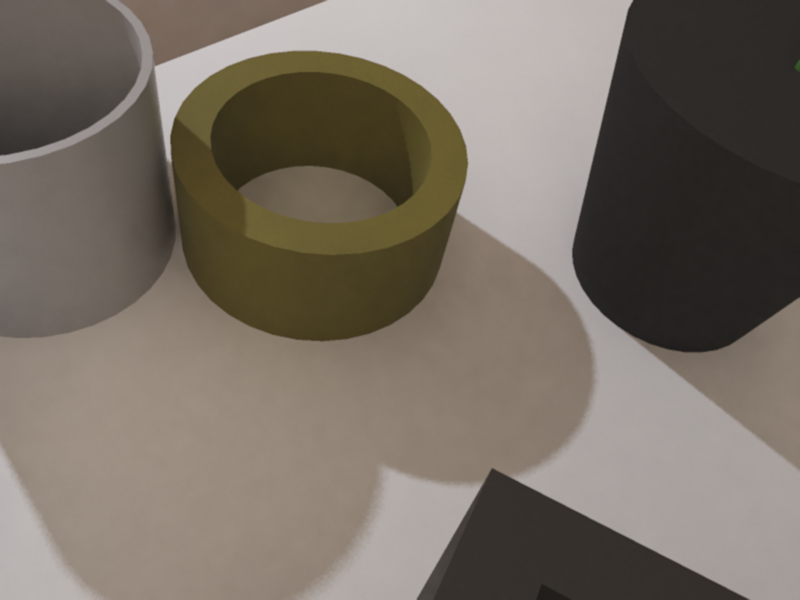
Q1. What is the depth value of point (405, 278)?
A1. 25.9 centimeters.

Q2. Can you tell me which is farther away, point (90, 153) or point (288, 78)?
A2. Point (288, 78).

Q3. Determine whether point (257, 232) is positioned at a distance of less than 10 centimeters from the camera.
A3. No.

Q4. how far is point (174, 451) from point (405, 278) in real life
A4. 9.3 centimeters.

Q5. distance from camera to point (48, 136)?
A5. 29.6 centimeters.

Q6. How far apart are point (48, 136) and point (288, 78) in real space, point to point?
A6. 9.8 centimeters.

